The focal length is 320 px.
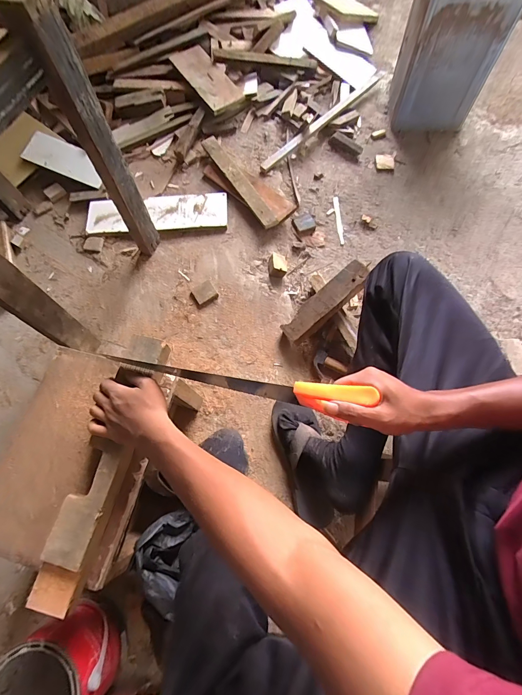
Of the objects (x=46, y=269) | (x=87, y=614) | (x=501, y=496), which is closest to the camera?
(x=501, y=496)

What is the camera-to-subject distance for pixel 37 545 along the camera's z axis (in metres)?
0.466

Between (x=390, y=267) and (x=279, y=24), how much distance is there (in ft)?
3.536

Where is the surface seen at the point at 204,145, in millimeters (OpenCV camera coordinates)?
(-178, -635, 1003)

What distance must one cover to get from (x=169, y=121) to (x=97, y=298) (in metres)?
0.643

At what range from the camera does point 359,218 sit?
3.166 ft

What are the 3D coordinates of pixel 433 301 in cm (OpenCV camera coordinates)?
(29.3, -7.8, 54.4)

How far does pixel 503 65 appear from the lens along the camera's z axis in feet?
3.827

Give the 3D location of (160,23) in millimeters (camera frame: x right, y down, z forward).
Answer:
(-354, -1138, 1121)

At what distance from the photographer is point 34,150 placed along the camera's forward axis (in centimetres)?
96.1

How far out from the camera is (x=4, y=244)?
904 millimetres

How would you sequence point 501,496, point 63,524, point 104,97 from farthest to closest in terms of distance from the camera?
1. point 104,97
2. point 63,524
3. point 501,496

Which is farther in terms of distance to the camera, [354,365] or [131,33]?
[131,33]

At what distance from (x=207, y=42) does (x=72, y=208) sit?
780mm

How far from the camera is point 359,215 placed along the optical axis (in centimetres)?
97.1

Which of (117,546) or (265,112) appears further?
(265,112)

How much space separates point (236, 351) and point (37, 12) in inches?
25.07

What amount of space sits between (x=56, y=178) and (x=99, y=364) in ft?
2.497

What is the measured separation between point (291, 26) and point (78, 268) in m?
1.146

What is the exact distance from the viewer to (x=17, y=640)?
0.619 m

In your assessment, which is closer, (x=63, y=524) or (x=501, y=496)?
(x=501, y=496)

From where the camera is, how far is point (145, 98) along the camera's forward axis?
102.6 cm

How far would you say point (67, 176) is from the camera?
96.4cm
